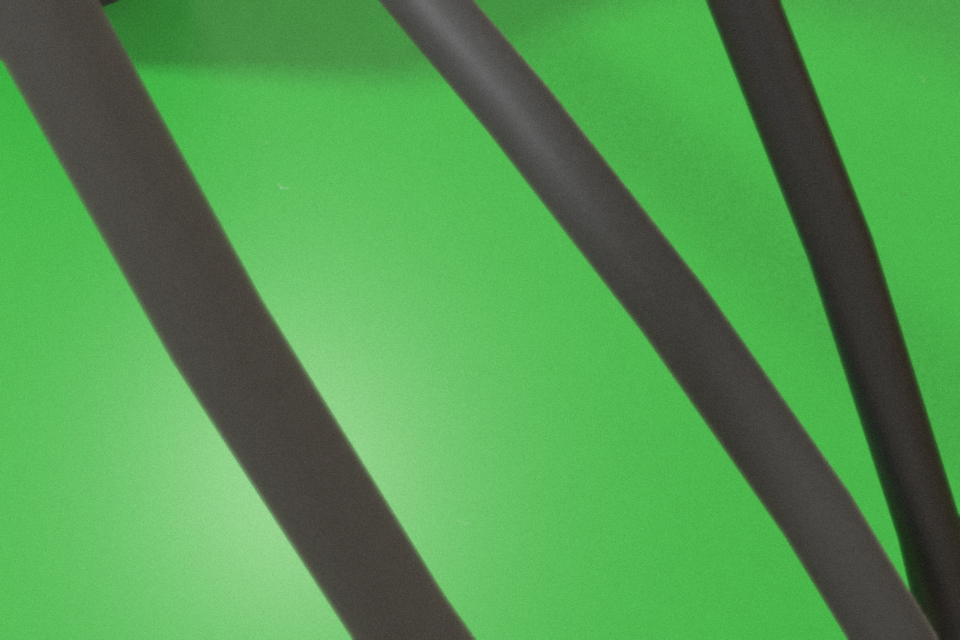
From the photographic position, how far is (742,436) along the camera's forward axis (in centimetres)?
23.6

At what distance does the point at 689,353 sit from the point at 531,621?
0.959 ft

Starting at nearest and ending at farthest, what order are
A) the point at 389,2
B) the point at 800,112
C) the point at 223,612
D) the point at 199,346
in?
the point at 199,346 < the point at 800,112 < the point at 389,2 < the point at 223,612

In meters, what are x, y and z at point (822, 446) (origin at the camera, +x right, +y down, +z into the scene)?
(0.085, 0.031, 0.550)

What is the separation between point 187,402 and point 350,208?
0.074 meters

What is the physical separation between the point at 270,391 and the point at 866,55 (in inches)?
17.84

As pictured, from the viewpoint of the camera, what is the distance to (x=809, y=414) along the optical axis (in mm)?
555

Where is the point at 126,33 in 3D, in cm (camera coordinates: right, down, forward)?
(-10.2, -8.2, 63.7)

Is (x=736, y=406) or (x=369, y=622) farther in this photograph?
(x=736, y=406)

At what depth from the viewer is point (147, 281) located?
0.650ft

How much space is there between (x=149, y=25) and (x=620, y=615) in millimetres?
232

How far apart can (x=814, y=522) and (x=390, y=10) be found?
0.249 ft

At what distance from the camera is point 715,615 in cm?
52.1

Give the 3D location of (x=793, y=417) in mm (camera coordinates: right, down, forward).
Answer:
(34, 10, 237)

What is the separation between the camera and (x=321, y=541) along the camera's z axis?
0.209m

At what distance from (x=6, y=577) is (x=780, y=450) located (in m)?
0.332

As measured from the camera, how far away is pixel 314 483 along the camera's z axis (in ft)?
0.678

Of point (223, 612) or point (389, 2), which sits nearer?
point (389, 2)

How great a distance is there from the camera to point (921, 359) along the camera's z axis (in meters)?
0.565

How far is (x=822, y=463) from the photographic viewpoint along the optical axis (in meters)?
0.236

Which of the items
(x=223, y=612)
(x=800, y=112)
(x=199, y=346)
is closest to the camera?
(x=199, y=346)

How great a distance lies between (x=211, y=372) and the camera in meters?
0.201

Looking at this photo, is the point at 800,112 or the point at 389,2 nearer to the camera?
the point at 800,112
